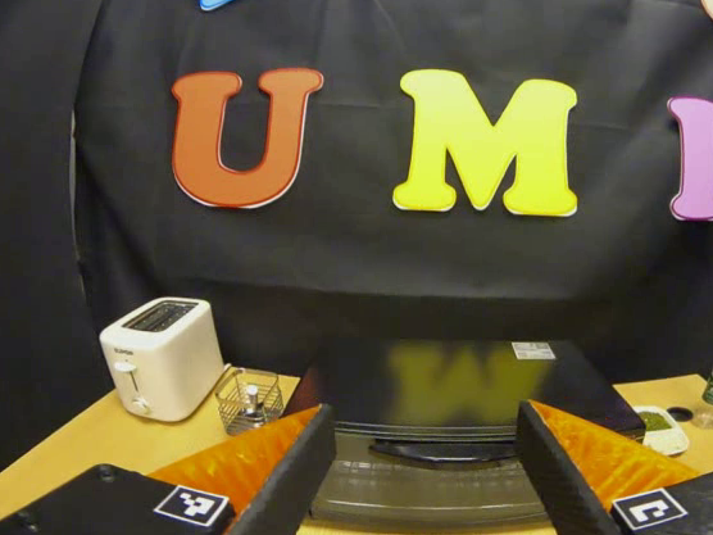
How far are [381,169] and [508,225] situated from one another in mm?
252

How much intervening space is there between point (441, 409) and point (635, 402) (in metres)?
0.450

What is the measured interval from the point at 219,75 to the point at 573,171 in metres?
0.720

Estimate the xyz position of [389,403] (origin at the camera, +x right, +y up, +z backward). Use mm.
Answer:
(25, -137, -345)

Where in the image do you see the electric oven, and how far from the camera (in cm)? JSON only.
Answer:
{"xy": [441, 429], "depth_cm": 30.1}

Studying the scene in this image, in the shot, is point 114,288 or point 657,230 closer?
point 657,230

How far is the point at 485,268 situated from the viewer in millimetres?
694

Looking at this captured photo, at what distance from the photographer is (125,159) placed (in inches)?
28.74

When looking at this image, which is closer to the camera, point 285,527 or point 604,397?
point 285,527

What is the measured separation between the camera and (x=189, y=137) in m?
0.726

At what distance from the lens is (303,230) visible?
28.60 inches

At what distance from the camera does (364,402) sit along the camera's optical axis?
34.8 cm

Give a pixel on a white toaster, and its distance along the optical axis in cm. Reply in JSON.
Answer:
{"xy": [162, 358], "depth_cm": 50.9}

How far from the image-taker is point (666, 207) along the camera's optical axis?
613mm

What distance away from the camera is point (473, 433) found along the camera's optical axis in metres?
0.292

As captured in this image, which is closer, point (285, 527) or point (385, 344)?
point (285, 527)

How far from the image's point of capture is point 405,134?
0.691 m

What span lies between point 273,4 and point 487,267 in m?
0.737

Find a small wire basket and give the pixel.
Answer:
(249, 402)

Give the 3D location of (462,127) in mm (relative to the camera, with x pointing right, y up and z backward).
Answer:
(182, 282, -670)
